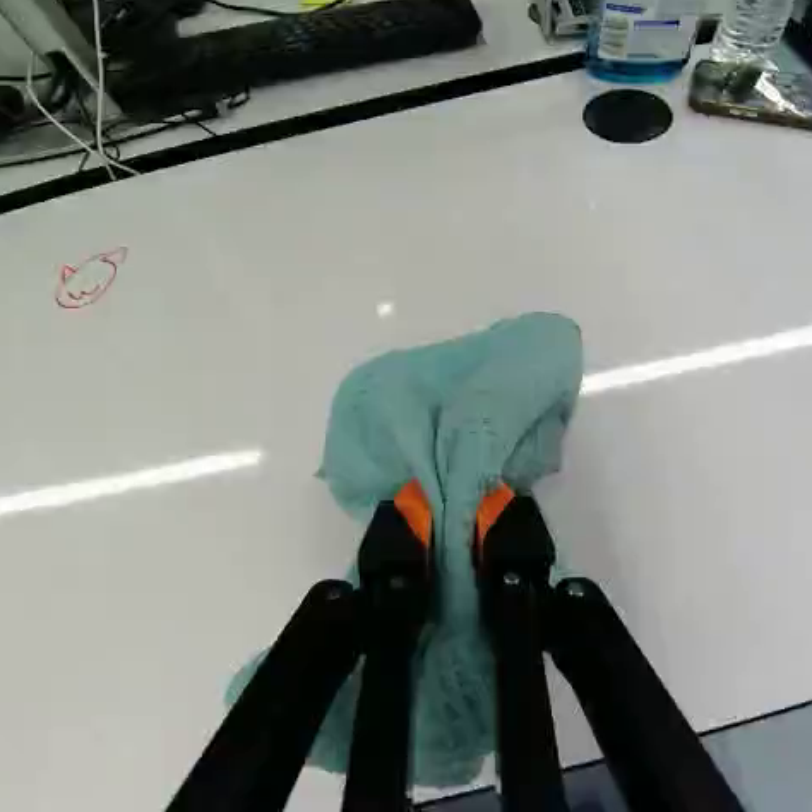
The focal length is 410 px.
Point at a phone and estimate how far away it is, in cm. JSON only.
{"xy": [775, 98], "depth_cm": 39.9}
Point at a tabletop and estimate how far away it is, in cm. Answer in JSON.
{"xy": [230, 382], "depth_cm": 33.3}
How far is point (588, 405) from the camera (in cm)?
29.9
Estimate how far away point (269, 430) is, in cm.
31.2
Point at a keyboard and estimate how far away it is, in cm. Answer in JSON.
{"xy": [298, 55], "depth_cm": 47.3}
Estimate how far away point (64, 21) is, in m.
0.403
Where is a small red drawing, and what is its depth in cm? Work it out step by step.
Location: (89, 281)
Edges: (55, 292), (117, 271)
Span in the image = √((117 - 55)² + (292 - 271)²) = 65 px
Real span ≈ 6.5 cm
Depth = focal length × real span / span in the image = 410 × 6.5 / 65 = 41.0 cm
